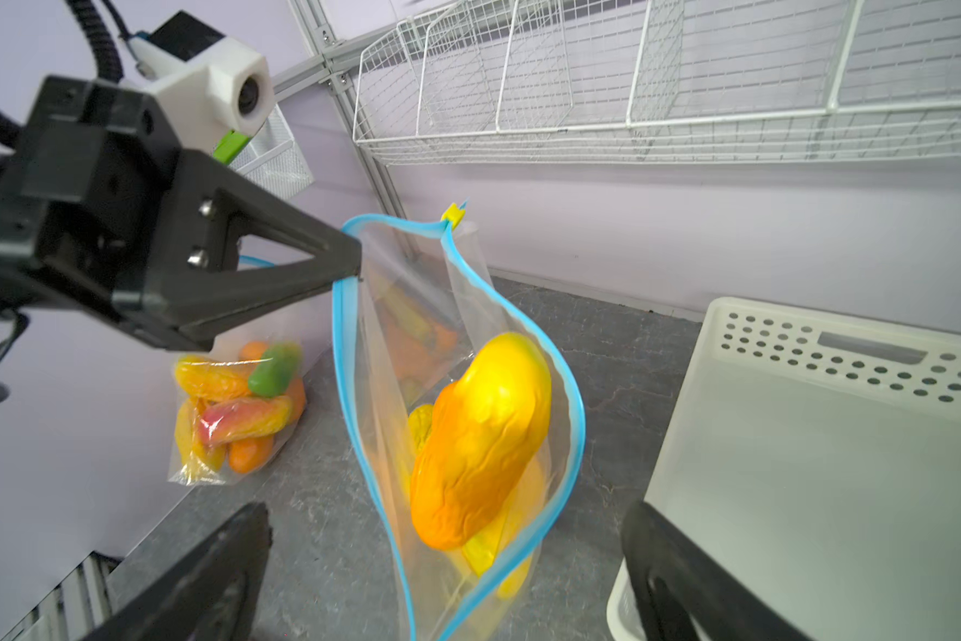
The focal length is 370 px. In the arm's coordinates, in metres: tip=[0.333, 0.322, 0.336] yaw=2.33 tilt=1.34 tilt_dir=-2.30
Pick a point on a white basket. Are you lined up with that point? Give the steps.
White basket: pixel (833, 351)
Spot straight below the gripper: below the image
Error right in the image ≈ 0.297 m
Error up in the image ≈ 0.202 m
Image right, in the arm's axes = (cos(yaw), sin(yaw)) = (cos(2.33), sin(2.33)) = (-0.688, 0.725)
Image up, in the arm's axes = (-sin(yaw), cos(yaw)) = (-0.725, -0.688)
Move = error right · image right + error up · image up = 0.297 · (-0.688, 0.725) + 0.202 · (-0.725, -0.688) = (-0.351, 0.076) m
New position = tip + move = (0.333, 0.322) + (-0.351, 0.076) = (-0.018, 0.398) m
Distance to move = √((-0.351)² + 0.076²) = 0.359 m
Lined up (within 0.02 m)? 0.359 ≥ 0.02, so no
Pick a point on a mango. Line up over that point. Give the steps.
Mango: pixel (482, 442)
Spot straight below the gripper: below the image
Error right in the image ≈ 0.001 m
Error up in the image ≈ 0.054 m
Image right, in the arm's axes = (cos(yaw), sin(yaw)) = (cos(2.33), sin(2.33)) = (-0.688, 0.725)
Image up, in the arm's axes = (-sin(yaw), cos(yaw)) = (-0.725, -0.688)
Move = error right · image right + error up · image up = 0.001 · (-0.688, 0.725) + 0.054 · (-0.725, -0.688) = (-0.040, -0.036) m
New position = tip + move = (0.333, 0.322) + (-0.040, -0.036) = (0.293, 0.286) m
Distance to move = √((-0.040)² + (-0.036)²) = 0.054 m
Already lined up (within 0.02 m)? 0.054 ≥ 0.02, so no
